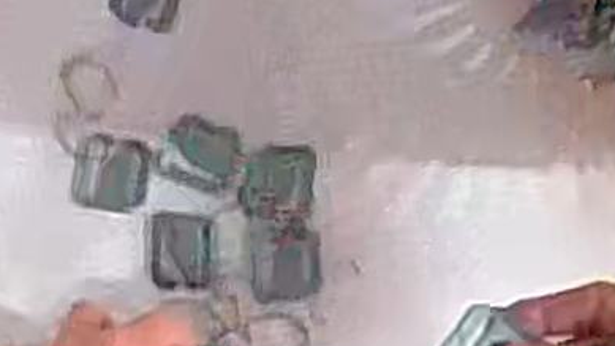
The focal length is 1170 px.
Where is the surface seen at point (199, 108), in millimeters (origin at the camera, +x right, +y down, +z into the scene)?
(-56, -34, 604)

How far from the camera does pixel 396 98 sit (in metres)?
0.604

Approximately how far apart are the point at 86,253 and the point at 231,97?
11.1cm

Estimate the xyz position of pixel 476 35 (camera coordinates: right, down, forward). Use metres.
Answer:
(0.087, -0.071, 0.608)

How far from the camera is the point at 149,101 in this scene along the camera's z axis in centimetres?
60.4

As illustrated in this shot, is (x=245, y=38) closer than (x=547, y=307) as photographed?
No

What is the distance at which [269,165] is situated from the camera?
23.67 inches

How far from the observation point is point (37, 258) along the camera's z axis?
592 mm

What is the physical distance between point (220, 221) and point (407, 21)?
141mm

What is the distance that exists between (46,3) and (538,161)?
26.8 cm

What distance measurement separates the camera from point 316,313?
0.601 m

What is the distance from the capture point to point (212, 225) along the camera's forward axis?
600 millimetres

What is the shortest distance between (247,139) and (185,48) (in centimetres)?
5.8

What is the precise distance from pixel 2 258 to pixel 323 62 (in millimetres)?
194

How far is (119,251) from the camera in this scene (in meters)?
0.596

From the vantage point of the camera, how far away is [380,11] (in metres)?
0.607

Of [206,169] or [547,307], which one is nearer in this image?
[547,307]

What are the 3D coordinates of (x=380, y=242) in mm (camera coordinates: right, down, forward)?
(37, 36, 604)

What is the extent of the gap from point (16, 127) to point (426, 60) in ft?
0.705

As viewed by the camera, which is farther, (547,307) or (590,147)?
(590,147)

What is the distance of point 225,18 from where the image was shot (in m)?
0.605
